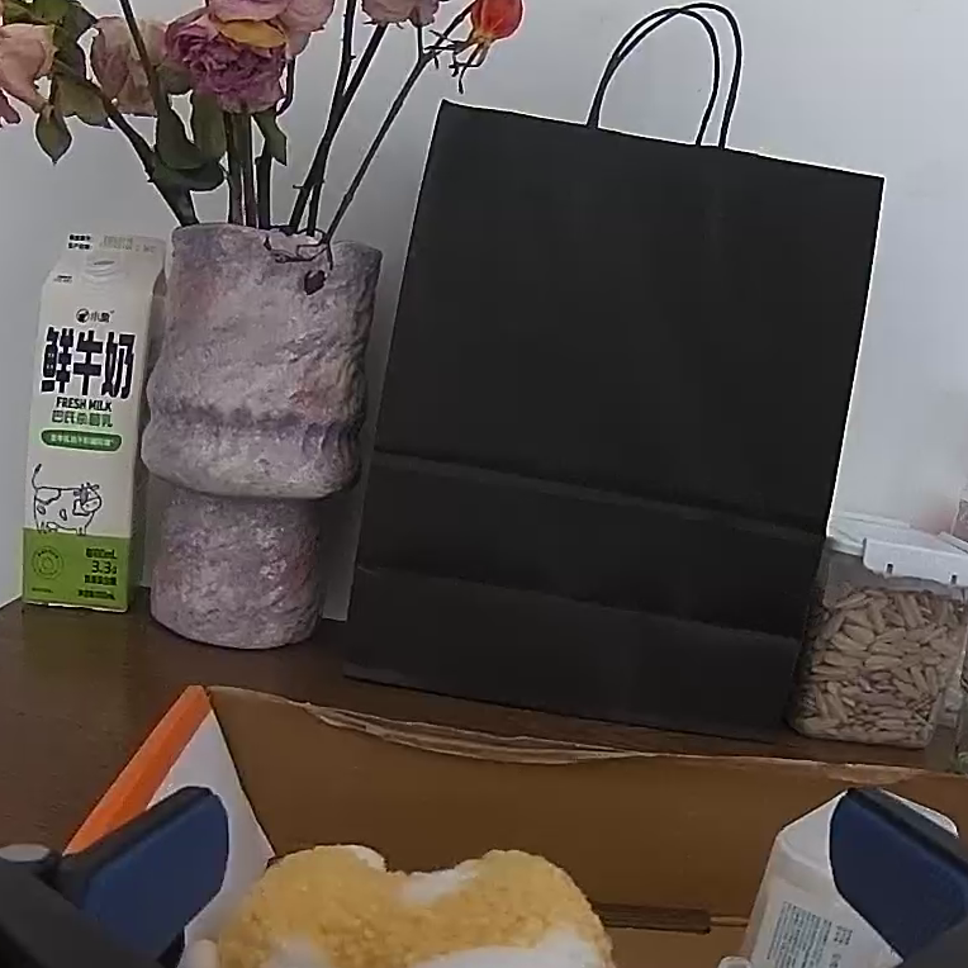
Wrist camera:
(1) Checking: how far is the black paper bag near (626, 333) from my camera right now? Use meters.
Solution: About 0.492m.
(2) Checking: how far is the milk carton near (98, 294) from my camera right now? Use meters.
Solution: About 0.504m.
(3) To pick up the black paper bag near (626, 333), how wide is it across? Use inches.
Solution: About 9.7in.
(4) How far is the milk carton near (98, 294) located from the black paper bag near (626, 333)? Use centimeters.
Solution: About 30.9cm.
